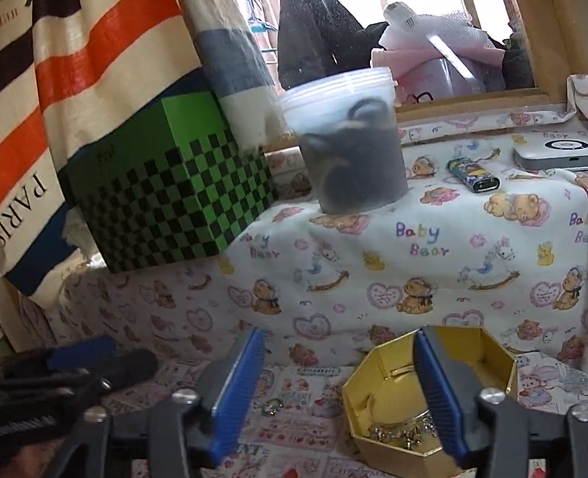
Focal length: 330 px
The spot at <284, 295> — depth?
approximately 27.6 cm
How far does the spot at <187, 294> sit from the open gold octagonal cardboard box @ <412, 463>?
approximately 26.1 cm
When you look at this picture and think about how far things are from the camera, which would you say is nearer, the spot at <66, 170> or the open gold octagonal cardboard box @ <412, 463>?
the open gold octagonal cardboard box @ <412, 463>
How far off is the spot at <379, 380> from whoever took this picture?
approximately 24.5 cm
